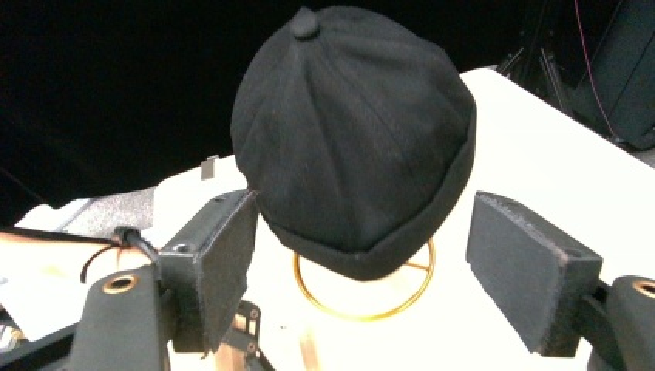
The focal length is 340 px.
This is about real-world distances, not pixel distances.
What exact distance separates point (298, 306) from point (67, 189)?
124.5 centimetres

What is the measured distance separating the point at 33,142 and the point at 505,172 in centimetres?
131.3

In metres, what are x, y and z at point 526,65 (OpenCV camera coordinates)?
(0.759, -0.456, 1.272)

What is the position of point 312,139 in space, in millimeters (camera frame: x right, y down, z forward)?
(-8, -24, 180)

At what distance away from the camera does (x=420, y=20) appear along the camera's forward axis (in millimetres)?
1173

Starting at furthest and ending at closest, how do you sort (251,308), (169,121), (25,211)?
(25,211)
(169,121)
(251,308)

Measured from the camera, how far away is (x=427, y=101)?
18.4cm

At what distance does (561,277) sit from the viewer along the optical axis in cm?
6.5

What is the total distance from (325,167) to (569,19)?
4.633 ft

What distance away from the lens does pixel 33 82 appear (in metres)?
0.927

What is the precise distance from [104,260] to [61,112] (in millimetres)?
987

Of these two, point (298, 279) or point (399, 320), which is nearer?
point (399, 320)

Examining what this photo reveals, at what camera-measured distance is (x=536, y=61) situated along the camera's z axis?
4.143 feet

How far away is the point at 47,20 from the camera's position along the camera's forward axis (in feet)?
2.767

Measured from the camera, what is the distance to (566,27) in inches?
46.35

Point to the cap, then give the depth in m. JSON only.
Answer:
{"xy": [351, 132], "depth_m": 0.176}

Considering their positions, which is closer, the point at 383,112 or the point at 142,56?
the point at 383,112

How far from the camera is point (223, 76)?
104.9 cm

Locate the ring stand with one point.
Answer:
(363, 297)
